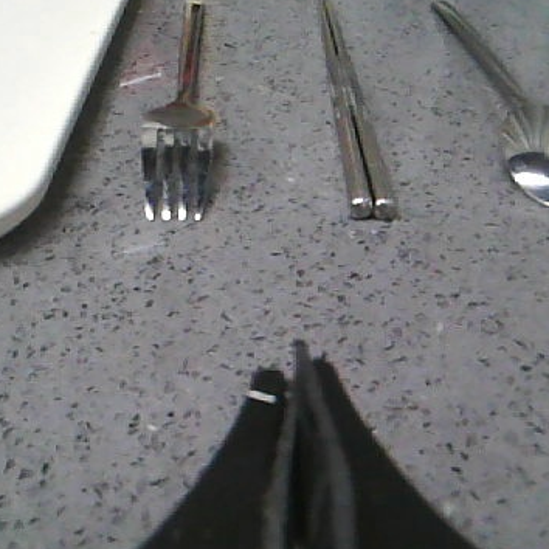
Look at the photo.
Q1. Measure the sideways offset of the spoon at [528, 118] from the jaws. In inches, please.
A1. From here, 3.5 in to the right.

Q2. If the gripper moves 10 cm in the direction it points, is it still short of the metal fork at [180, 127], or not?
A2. yes

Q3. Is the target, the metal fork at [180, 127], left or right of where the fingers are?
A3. Left.

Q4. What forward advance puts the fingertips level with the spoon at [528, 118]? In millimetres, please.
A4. Around 191 mm to go.

